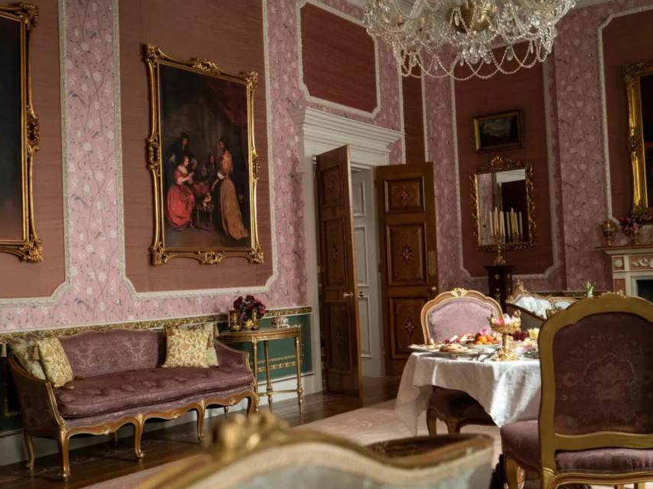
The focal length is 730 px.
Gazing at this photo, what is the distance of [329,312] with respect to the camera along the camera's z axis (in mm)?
7495

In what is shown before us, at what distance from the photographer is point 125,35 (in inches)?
227

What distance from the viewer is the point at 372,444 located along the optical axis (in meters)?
0.90

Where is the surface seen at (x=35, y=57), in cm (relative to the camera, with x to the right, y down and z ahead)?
(-208, -134, 511)

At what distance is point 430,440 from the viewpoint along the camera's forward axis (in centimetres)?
90

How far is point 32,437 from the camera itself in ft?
15.7

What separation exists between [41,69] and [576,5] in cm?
640

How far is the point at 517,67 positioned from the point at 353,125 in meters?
2.75

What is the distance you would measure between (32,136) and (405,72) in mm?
5301

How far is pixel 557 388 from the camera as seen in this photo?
104 inches

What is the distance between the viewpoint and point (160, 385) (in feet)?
16.0

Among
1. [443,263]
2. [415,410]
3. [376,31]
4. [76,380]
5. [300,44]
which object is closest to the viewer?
[415,410]

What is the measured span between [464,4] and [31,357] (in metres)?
3.50

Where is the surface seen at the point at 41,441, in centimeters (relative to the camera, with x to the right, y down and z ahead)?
(-197, 137, 496)

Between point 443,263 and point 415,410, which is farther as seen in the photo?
point 443,263

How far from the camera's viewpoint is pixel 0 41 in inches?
193

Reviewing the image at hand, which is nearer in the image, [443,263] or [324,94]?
[324,94]

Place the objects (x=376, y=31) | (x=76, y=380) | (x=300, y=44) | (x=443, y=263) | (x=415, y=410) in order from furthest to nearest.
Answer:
(x=443, y=263) → (x=300, y=44) → (x=376, y=31) → (x=76, y=380) → (x=415, y=410)

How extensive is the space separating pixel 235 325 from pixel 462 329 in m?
2.48

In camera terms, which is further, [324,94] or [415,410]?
[324,94]

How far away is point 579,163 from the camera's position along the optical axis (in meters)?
8.77

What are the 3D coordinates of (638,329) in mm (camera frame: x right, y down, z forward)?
(1079, 297, 2592)

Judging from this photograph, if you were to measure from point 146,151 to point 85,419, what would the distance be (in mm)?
2336
